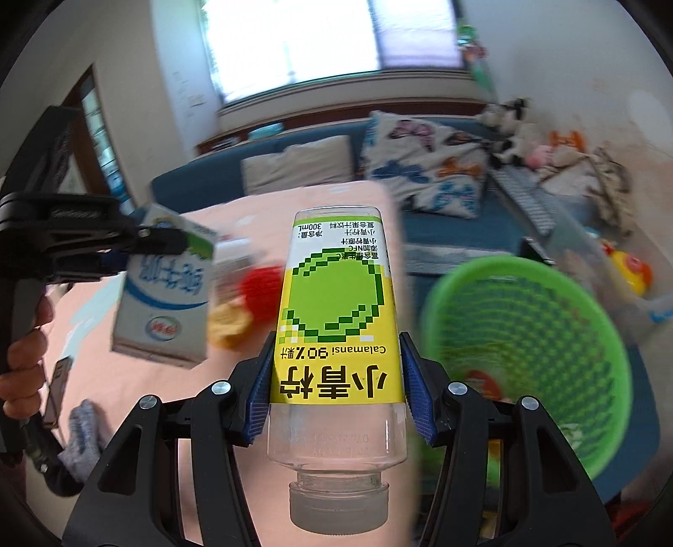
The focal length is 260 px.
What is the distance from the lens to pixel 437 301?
0.722 ft

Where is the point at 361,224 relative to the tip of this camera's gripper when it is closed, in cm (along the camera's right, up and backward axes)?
(1.1, 6.1, -0.3)

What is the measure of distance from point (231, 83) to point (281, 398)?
2418 mm

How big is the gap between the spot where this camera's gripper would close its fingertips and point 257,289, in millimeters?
166

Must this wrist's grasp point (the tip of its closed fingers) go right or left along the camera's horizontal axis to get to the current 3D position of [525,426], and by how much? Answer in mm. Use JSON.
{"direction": "right", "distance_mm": 54}

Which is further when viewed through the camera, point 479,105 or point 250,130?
point 250,130

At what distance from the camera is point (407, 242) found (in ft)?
2.924

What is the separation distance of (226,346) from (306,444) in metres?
0.209

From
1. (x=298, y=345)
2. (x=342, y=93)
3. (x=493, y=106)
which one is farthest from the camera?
(x=342, y=93)

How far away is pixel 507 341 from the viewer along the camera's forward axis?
0.314 m

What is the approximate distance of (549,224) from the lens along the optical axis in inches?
24.23

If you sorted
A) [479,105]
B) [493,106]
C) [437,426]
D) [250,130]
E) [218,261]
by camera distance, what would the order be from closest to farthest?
[437,426]
[218,261]
[493,106]
[479,105]
[250,130]

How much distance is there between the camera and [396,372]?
91mm

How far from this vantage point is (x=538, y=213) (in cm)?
68.2

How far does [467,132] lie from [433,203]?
0.455 metres

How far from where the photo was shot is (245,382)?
0.262 feet

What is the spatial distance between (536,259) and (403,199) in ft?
1.968

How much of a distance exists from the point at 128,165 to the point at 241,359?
2.233 m

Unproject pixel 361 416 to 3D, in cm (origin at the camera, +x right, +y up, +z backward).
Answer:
(0.8, -5.2, -8.2)

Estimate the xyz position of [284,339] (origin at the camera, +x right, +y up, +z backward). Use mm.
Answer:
(-22, -27, -100)

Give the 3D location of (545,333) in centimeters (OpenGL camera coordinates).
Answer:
(28.6, -8.7, -26.6)

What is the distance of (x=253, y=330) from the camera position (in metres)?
0.286

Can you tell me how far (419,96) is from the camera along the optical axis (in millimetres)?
1492

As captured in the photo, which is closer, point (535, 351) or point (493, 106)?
point (535, 351)

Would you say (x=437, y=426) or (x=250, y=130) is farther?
(x=250, y=130)

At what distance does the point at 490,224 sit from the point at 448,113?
0.803 m

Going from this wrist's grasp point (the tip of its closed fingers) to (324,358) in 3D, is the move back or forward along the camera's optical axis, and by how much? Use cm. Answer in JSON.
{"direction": "back", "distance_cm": 3.5}
